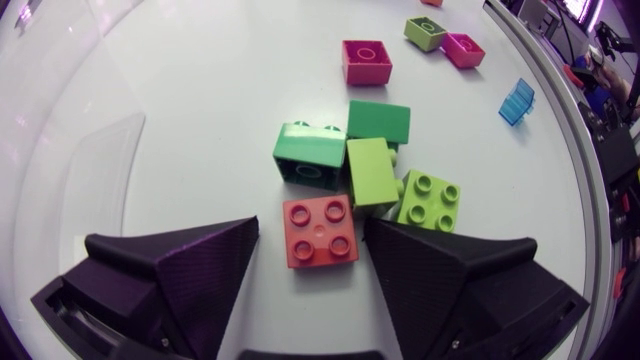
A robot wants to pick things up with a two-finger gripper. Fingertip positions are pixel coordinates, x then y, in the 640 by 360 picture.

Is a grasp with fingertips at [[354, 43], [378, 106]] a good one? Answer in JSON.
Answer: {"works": true}

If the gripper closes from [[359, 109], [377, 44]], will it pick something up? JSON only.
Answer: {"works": true}

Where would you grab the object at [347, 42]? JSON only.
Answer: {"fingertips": [[328, 70], [396, 71]]}

